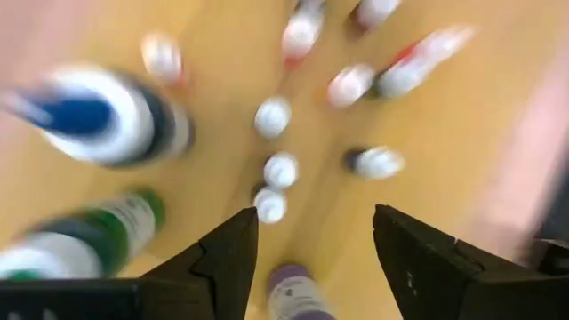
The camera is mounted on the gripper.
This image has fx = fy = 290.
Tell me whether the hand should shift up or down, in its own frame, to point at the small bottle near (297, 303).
down
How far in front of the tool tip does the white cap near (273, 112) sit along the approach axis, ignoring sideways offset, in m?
0.05 m
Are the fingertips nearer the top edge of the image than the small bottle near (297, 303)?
yes
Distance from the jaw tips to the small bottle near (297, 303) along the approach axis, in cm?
2 cm
